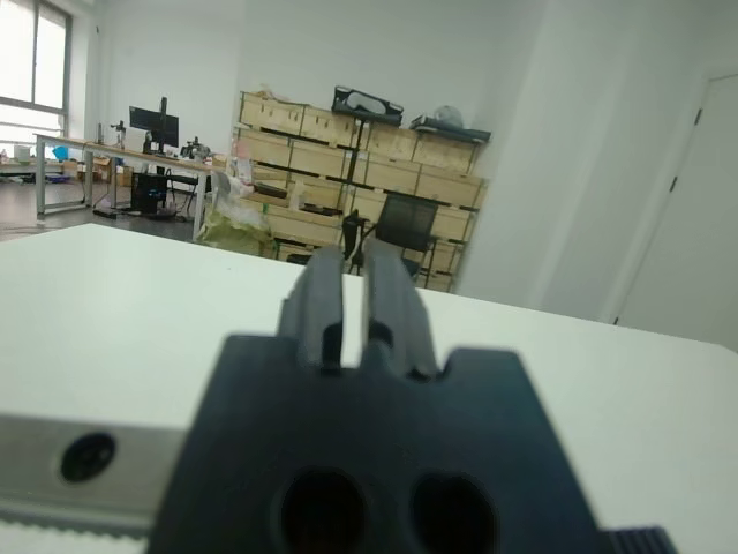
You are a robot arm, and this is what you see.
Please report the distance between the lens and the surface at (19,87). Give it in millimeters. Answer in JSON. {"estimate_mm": 3725}
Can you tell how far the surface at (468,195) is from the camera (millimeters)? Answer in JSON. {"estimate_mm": 2689}
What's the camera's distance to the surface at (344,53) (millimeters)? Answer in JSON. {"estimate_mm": 2779}
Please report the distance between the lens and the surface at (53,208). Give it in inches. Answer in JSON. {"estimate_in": 132.1}
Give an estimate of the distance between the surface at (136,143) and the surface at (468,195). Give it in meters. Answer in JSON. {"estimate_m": 2.970}
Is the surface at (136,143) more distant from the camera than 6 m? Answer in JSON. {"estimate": false}
